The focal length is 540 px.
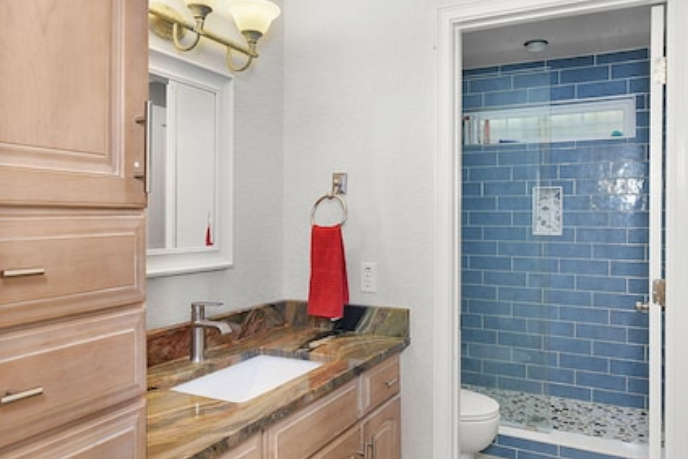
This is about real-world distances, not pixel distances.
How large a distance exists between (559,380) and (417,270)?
181cm

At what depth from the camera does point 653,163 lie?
1660 mm

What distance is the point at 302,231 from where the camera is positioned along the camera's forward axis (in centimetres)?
237

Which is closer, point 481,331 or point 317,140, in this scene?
point 317,140

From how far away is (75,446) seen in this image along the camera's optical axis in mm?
982

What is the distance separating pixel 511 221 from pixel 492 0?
1.84 metres

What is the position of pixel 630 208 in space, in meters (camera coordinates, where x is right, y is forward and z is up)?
(1.73, 3.08, 0.13)

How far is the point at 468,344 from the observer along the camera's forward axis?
3.62 meters

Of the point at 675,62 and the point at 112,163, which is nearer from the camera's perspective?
the point at 112,163

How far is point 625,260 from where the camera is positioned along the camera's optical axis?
122 inches

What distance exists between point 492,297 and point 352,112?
187cm

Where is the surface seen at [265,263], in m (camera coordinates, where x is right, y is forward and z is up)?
(-0.32, 2.31, -0.14)

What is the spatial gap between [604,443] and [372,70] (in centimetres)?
220

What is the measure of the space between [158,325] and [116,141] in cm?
96

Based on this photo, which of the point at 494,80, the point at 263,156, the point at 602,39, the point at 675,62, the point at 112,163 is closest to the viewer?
the point at 112,163

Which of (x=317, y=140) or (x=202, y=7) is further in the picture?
(x=317, y=140)

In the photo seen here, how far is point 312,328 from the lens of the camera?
2306 millimetres

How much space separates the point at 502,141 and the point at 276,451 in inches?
104

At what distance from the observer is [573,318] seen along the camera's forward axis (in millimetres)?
3277

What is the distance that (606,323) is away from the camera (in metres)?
3.18

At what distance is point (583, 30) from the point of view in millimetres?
2758

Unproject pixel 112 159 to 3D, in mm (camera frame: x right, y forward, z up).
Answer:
(-420, 1033, 131)

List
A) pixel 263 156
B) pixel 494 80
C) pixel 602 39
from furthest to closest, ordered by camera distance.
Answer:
pixel 494 80
pixel 602 39
pixel 263 156
